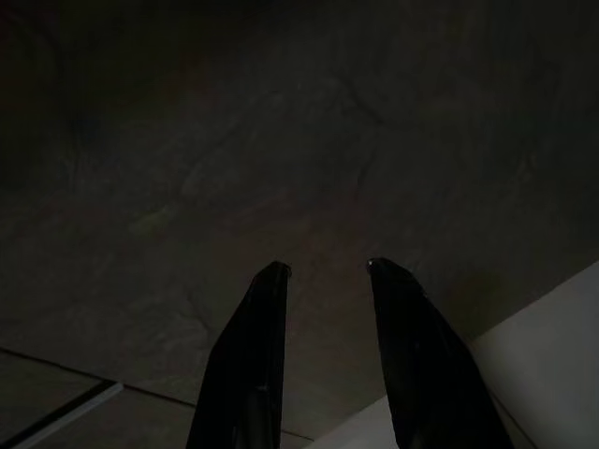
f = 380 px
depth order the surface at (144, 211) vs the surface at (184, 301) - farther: surface at (184, 301)
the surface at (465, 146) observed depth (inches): 9.9
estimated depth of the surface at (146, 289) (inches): 8.1
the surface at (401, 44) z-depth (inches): 6.9
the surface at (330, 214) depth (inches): 9.3
